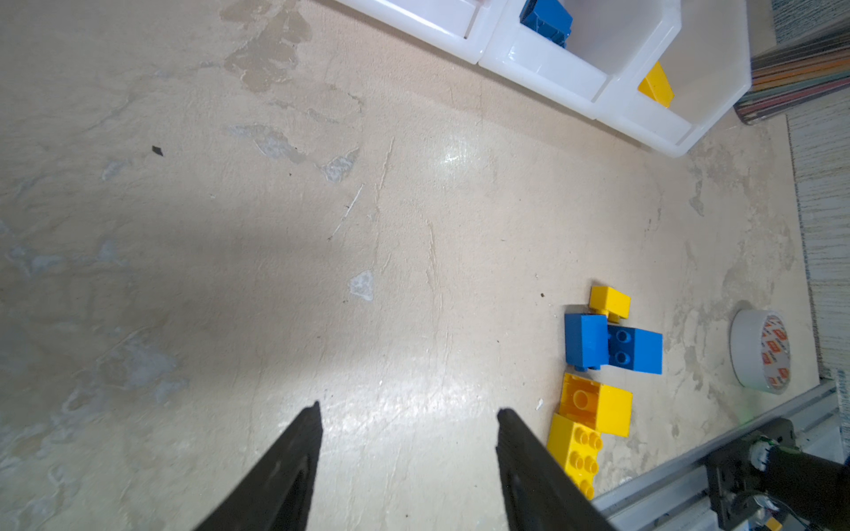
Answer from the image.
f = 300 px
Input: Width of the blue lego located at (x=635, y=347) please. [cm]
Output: 3.1 cm
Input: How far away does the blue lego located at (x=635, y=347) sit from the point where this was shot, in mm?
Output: 239 mm
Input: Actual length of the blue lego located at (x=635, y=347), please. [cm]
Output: 4.5 cm
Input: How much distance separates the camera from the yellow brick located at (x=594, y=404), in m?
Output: 0.220 m
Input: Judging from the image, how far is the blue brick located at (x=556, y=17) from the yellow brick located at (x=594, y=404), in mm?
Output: 292 mm
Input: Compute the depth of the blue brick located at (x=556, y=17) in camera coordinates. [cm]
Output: 25.0 cm
